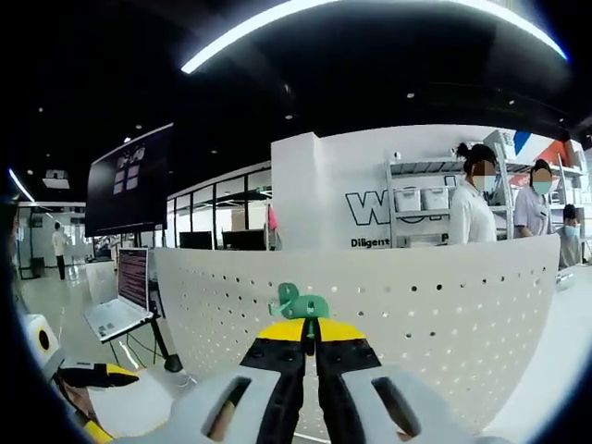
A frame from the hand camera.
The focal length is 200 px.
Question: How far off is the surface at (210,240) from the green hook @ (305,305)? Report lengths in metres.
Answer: 3.16

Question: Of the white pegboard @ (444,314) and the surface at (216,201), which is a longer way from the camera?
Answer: surface at (216,201)

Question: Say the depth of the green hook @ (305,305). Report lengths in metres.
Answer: 0.12

